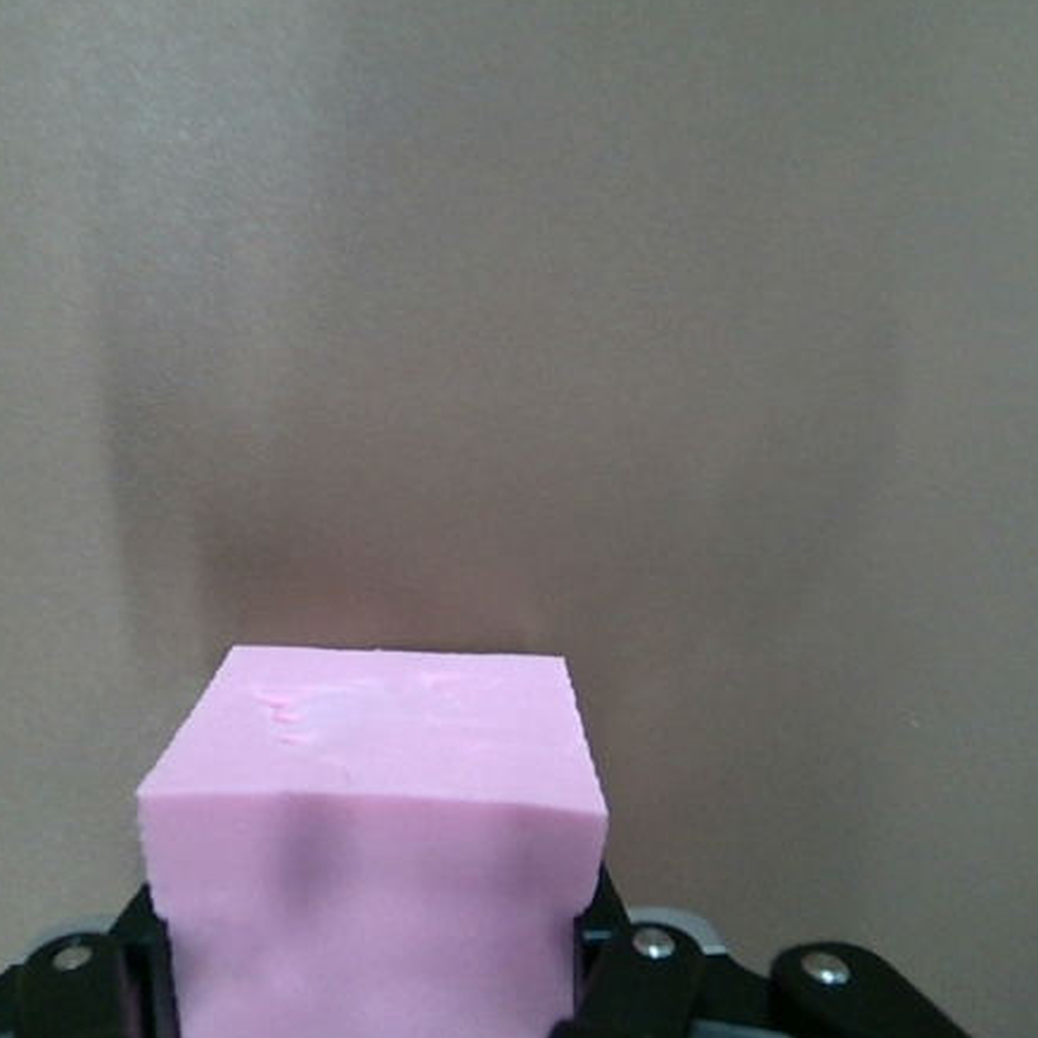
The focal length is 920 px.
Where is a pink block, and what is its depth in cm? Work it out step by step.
Pixel: (375, 825)
Opposite edges: (148, 867), (596, 867)
Size in the image = 596 − 148 = 448 px
Actual size ≈ 5.9 cm
Depth = focal length × actual size ÷ size in the image = 920 × 5.9 ÷ 448 = 12.1 cm
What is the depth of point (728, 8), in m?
0.161
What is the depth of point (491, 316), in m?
0.168
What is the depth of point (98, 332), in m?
0.164
